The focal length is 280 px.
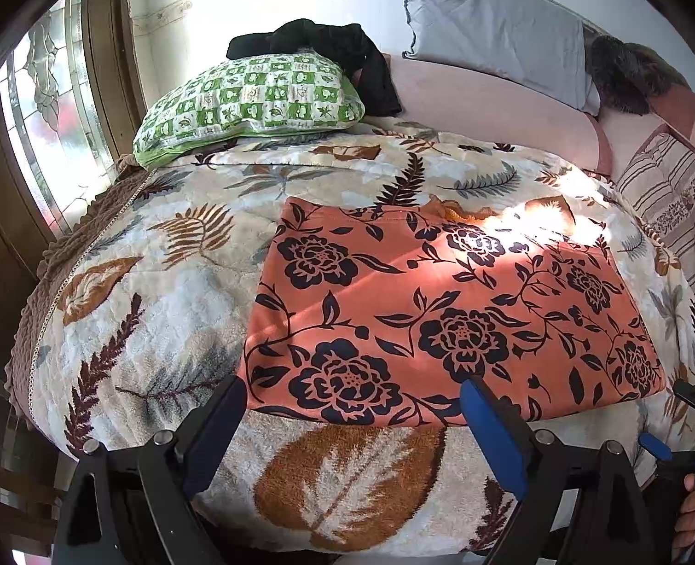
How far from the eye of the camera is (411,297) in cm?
24.3

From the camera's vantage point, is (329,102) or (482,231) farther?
(329,102)

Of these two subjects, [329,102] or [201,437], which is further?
[329,102]

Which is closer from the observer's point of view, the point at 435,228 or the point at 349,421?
the point at 349,421

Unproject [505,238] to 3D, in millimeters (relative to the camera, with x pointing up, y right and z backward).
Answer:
(57, 194, -307)

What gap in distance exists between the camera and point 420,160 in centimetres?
48.0

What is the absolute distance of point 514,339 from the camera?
0.688 feet

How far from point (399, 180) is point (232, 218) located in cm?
26.5

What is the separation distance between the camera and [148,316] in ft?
0.809

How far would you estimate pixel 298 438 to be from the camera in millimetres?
183

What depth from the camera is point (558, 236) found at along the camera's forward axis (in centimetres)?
33.7

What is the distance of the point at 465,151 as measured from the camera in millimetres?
530

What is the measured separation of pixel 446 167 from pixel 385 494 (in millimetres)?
511

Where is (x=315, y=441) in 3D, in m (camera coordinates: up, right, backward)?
(-0.116, -0.024, -0.183)

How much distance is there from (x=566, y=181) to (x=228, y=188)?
2.416ft

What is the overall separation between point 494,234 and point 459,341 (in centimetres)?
17.0

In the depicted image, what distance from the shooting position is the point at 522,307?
23.5 centimetres
